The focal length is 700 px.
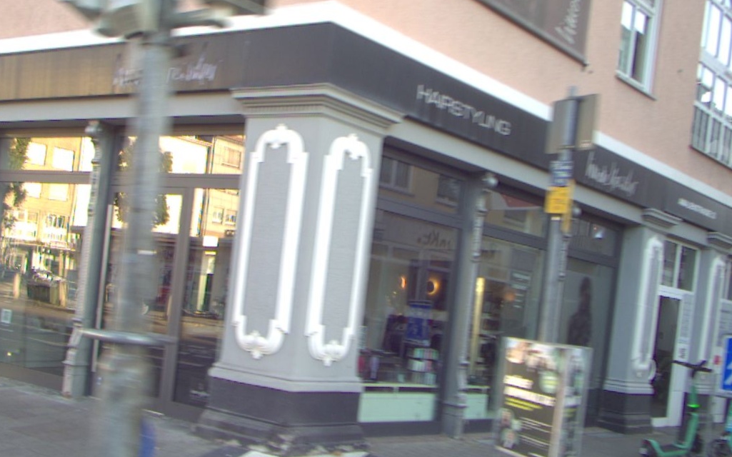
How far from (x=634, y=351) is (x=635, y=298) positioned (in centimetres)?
76

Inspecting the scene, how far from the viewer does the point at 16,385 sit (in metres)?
7.70

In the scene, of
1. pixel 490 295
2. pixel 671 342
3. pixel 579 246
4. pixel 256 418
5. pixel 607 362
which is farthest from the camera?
pixel 671 342

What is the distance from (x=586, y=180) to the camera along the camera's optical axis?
9.57 metres

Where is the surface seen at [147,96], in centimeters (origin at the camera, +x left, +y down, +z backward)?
(66, -38, -214)

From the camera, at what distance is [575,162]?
19.2ft

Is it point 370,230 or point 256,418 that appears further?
point 370,230

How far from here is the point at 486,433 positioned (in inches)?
334

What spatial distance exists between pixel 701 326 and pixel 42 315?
1075 cm

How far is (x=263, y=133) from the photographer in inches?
261

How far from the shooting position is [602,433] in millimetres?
9955

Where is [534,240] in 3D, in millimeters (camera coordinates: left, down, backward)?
(-2160, 174, -9404)

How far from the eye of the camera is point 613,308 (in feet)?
36.0

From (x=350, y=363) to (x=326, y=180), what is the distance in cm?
169

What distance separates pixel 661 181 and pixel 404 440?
20.5 feet

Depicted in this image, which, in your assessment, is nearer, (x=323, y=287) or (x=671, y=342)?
(x=323, y=287)

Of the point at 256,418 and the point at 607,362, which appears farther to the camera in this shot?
the point at 607,362

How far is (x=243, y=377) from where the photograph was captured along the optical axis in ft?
20.9

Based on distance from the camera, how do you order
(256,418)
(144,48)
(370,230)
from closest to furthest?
1. (144,48)
2. (256,418)
3. (370,230)

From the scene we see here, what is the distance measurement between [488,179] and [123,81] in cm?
613

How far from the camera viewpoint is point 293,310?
631 centimetres

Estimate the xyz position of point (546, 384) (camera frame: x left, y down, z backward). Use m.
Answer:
(-1.35, 1.14, -5.36)

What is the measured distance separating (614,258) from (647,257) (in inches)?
18.7
